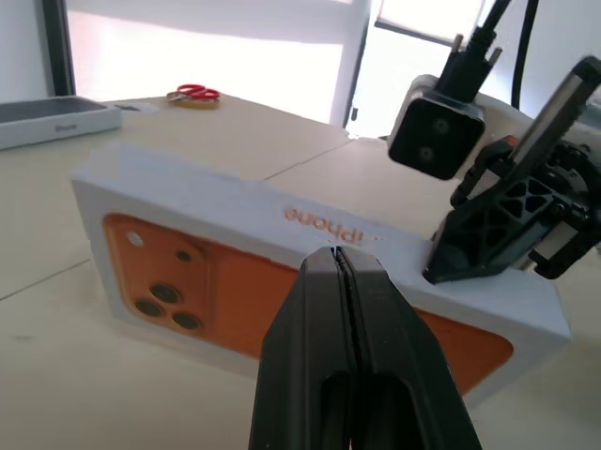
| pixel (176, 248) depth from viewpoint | 15 cm |
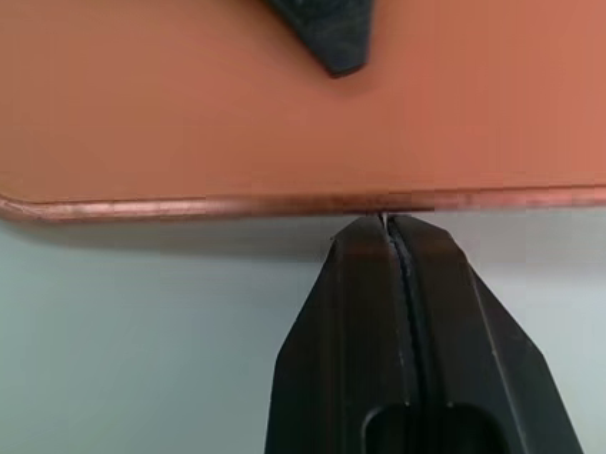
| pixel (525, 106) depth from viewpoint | 9 cm |
